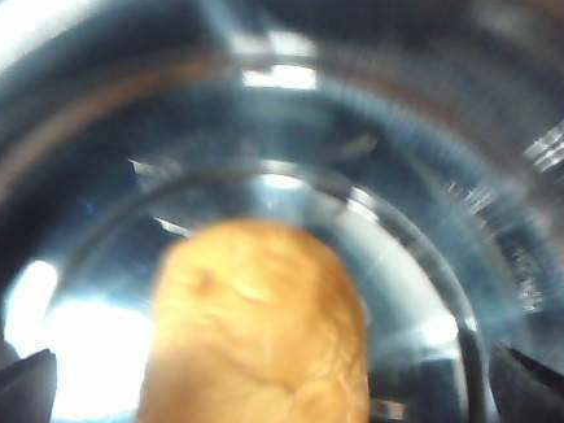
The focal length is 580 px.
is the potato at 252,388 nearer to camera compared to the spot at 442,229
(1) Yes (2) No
1
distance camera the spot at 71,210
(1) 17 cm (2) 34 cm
1
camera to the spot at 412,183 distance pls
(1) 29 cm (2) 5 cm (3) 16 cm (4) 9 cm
3
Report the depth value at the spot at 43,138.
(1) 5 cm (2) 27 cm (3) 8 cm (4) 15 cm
4
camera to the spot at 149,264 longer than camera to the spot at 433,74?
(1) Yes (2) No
1
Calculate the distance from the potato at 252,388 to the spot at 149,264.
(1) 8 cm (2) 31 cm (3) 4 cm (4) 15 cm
1
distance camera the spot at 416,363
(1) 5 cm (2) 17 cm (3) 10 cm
2
